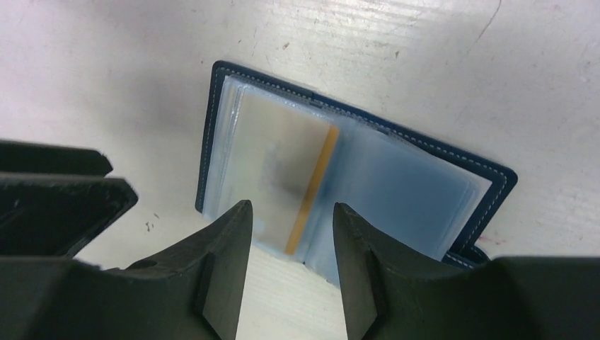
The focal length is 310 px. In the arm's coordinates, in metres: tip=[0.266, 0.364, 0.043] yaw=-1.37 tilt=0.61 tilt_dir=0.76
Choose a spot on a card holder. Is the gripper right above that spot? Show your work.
Card holder: pixel (301, 154)
Where the gripper would land: (305, 189)
Gap right in the image ≈ -0.003 m
Gap up in the image ≈ 0.019 m
Image right, in the arm's axes = (cos(yaw), sin(yaw)) = (cos(-1.37), sin(-1.37)) = (0.199, -0.980)
Image up, in the arm's axes = (-sin(yaw), cos(yaw)) = (0.980, 0.199)
Move = gap right × image right + gap up × image up = -0.003 × (0.199, -0.980) + 0.019 × (0.980, 0.199) = (0.018, 0.007) m
Goal = tip + move = (0.266, 0.364) + (0.018, 0.007) = (0.284, 0.371) m
Distance to move = √(0.018² + 0.007²) = 0.019 m
Lined up (within 0.02 m)? 0.019 < 0.02, so yes
